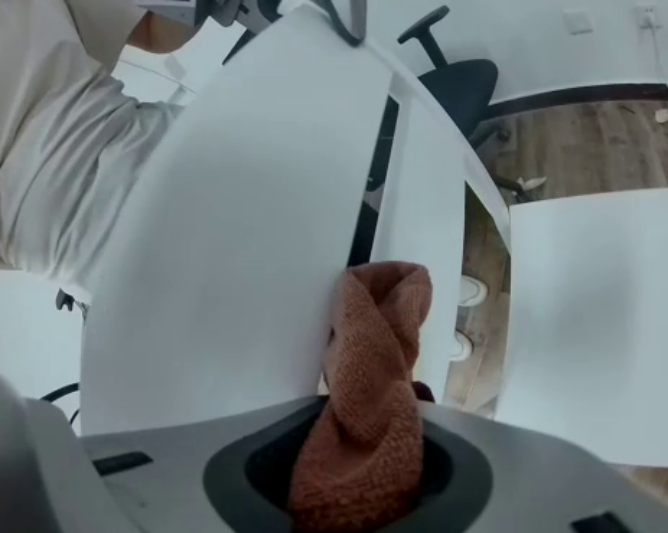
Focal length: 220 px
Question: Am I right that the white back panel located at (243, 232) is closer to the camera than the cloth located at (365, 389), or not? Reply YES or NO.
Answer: NO

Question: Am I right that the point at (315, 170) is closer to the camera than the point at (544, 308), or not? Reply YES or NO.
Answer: YES

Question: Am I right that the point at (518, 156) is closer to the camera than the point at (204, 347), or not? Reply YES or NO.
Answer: NO

